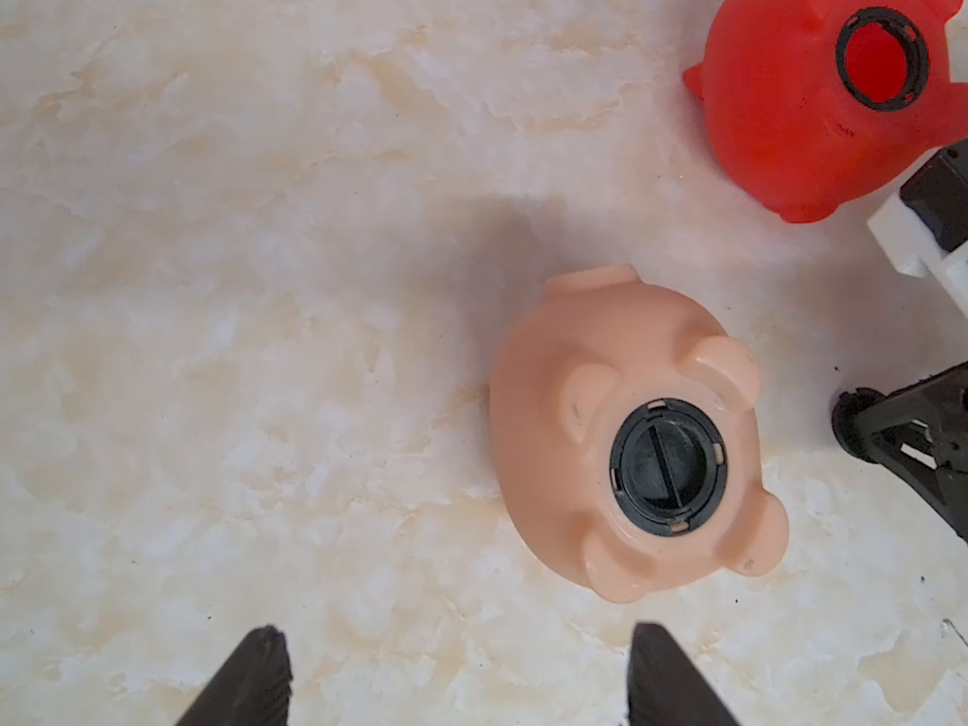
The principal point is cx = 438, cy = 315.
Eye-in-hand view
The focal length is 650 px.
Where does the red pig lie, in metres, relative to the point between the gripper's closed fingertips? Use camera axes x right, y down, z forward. (0.159, -0.137, 0.185)
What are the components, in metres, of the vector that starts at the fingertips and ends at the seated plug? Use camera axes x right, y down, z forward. (0.076, 0.005, 0.133)
